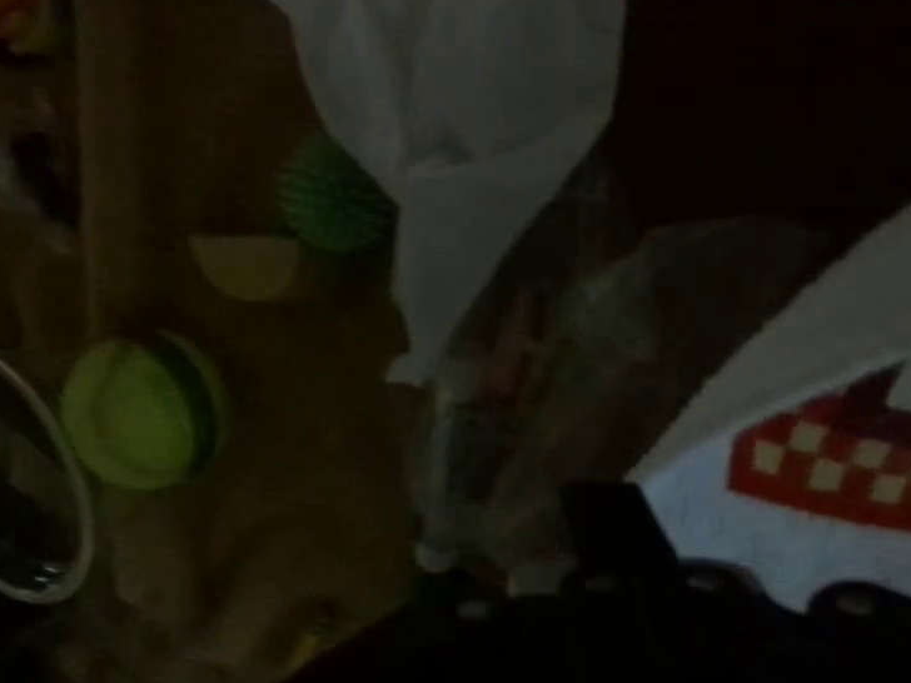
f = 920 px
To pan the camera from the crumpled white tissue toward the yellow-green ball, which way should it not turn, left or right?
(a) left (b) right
b
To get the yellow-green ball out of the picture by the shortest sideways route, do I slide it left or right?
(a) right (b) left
b
